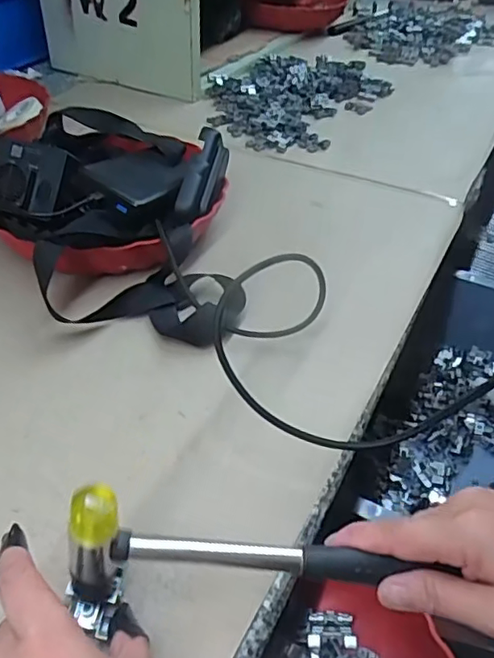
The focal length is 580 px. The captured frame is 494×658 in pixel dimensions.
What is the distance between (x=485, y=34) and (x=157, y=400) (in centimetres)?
108.3

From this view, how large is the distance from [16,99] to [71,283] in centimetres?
41.8

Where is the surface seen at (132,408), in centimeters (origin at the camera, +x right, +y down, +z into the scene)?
(-8.5, 5.9, 42.7)

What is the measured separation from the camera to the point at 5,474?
0.386 metres

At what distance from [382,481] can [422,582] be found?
39.3 centimetres

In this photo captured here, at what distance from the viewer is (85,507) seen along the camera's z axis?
0.921ft

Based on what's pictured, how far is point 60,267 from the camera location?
0.540 m

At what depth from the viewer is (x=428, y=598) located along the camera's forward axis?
0.296m

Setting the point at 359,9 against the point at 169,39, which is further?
the point at 359,9

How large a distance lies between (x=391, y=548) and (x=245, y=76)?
2.765 feet

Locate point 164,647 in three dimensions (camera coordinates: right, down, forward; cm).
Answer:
(-4.4, 16.9, 31.0)

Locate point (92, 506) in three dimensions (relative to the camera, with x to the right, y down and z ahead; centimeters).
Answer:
(-7.6, 8.7, 28.2)

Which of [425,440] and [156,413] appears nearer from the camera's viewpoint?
[156,413]

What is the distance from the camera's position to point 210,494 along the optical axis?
14.88 inches

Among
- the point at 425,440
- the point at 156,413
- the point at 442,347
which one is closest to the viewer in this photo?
the point at 156,413

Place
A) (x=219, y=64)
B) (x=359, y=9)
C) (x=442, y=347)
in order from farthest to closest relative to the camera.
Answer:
(x=359, y=9) → (x=219, y=64) → (x=442, y=347)

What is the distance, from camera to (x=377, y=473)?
27.18 inches

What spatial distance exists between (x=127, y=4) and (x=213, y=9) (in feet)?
0.753

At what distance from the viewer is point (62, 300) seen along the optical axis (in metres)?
0.542

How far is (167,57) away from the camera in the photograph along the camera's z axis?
891 millimetres

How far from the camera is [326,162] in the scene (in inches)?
28.86

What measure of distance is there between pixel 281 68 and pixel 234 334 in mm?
649
